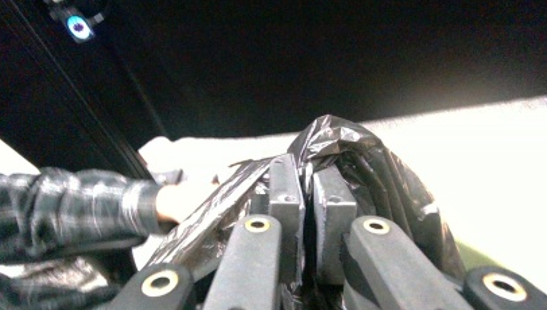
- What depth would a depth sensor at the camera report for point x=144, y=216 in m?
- 0.393 meters.
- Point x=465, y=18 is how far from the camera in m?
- 0.922 meters.
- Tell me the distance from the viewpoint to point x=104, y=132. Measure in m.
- 1.165 meters.
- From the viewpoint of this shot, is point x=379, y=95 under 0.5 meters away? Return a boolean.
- False
